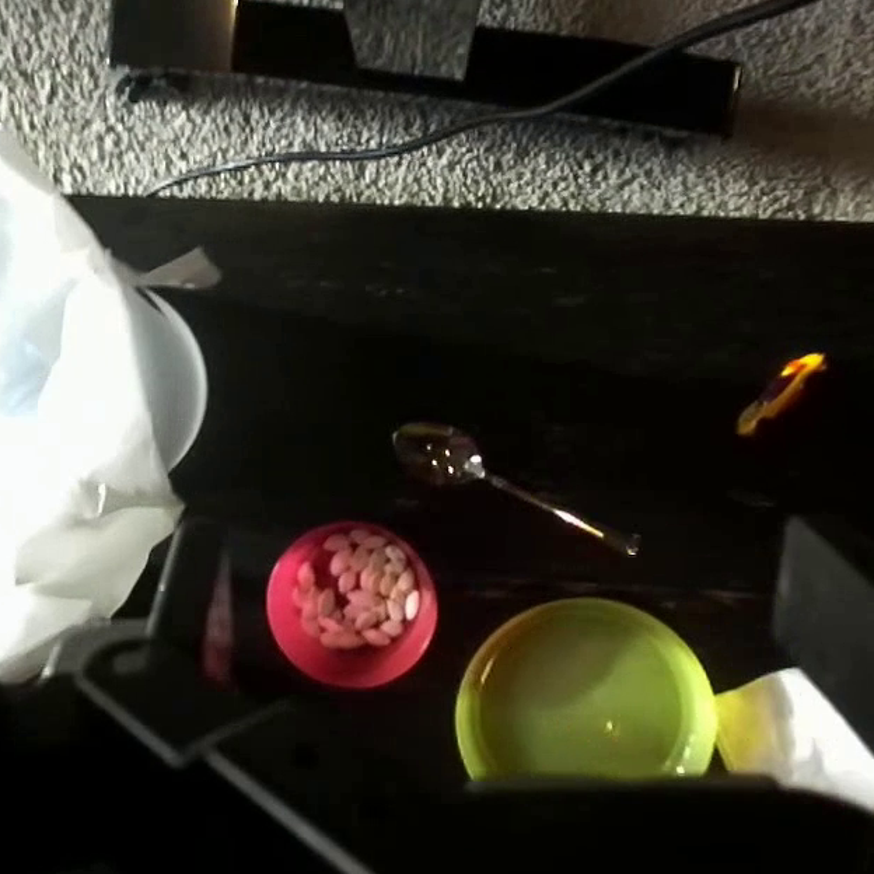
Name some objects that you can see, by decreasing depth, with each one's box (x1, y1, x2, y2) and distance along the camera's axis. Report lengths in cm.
1. green bowl: [455, 598, 717, 780], 77.2 cm
2. red bowl: [266, 521, 437, 689], 76.4 cm
3. metal spoon: [392, 422, 640, 556], 75.6 cm

